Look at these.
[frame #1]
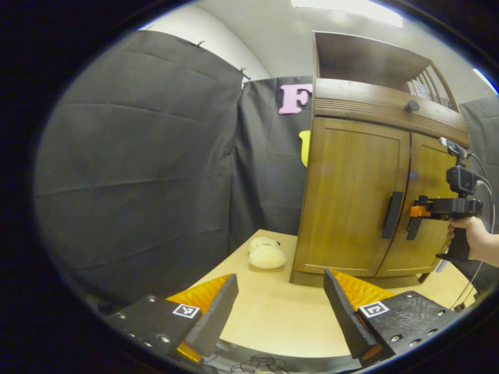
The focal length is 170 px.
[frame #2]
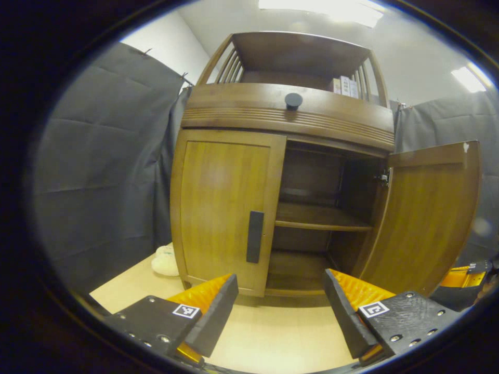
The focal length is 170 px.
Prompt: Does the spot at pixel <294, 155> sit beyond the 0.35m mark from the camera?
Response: yes

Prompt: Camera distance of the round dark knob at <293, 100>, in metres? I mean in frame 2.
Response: Along the camera's viewing axis, the round dark knob at <293, 100> is 0.333m out.

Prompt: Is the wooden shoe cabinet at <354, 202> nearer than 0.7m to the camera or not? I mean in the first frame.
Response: yes

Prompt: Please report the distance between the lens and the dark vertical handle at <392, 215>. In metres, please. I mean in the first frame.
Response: Along the camera's viewing axis, the dark vertical handle at <392, 215> is 0.334m out.

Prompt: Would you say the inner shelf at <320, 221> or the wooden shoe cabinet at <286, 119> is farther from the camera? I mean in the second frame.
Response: Comparing the wooden shoe cabinet at <286, 119> and the inner shelf at <320, 221>, the more distant object is the inner shelf.

